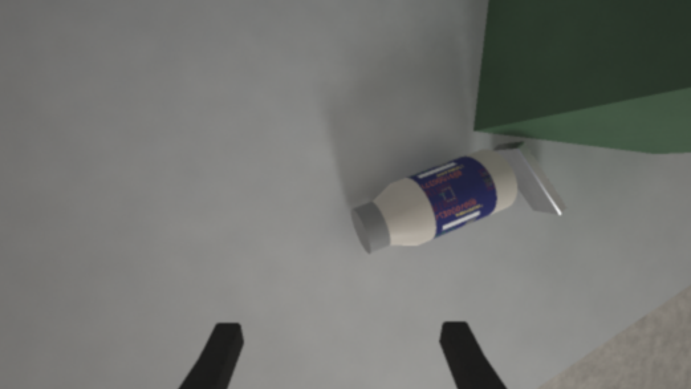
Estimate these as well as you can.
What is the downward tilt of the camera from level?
Around 75°.
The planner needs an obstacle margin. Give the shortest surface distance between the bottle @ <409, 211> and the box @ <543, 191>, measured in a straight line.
Around 2.4 cm.
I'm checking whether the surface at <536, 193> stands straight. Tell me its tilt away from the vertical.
Around 1°.
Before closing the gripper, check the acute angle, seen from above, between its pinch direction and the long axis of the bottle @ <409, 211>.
Around 19°.
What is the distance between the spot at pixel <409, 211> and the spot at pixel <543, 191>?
Around 11.5 cm.
